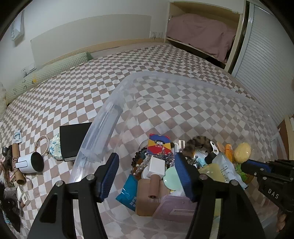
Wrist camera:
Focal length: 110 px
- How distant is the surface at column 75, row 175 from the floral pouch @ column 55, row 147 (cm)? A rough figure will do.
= 29
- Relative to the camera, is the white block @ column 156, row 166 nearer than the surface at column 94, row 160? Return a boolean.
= False
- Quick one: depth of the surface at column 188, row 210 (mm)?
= 141
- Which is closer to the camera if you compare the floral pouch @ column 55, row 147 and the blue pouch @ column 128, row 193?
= blue pouch
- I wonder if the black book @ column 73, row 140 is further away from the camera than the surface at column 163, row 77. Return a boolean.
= True
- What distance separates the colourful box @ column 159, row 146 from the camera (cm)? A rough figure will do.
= 27
